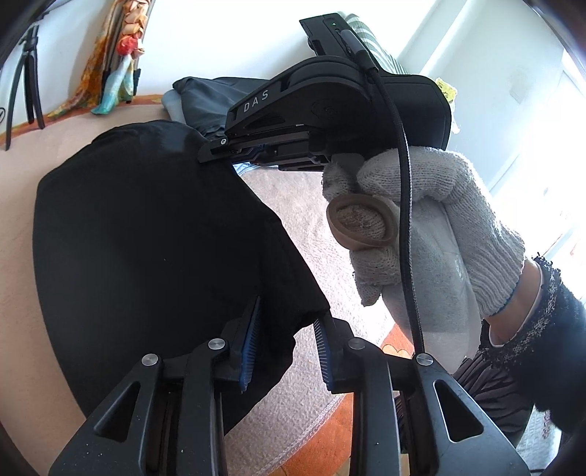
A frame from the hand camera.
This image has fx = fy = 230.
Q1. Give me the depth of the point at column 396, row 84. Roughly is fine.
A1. 8 centimeters

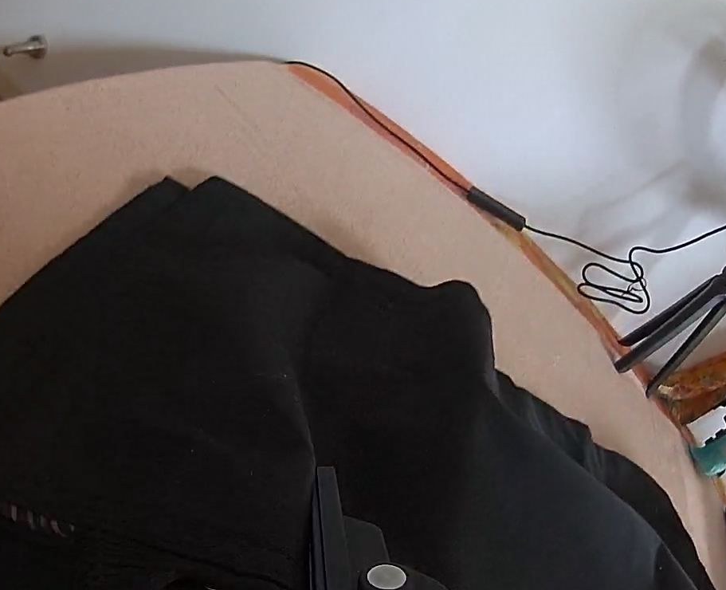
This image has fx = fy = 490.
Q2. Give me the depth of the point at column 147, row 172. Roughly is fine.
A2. 22 centimeters

